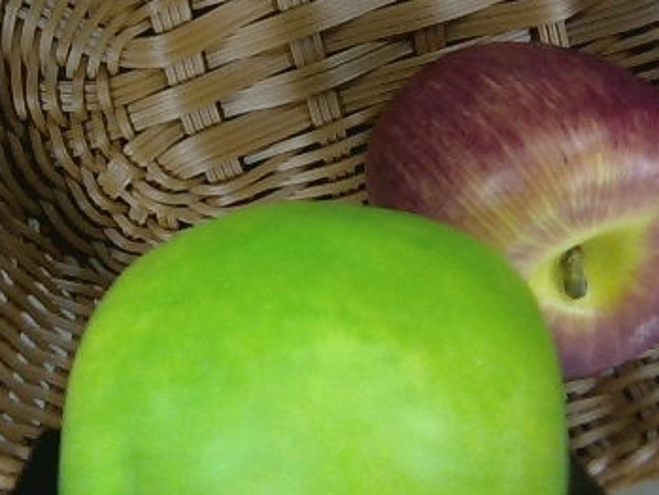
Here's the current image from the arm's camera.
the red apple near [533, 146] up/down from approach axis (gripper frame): Up by 5.3 cm.
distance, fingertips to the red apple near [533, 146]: 8.5 cm.
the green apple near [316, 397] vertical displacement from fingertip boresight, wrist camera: Up by 3.2 cm.
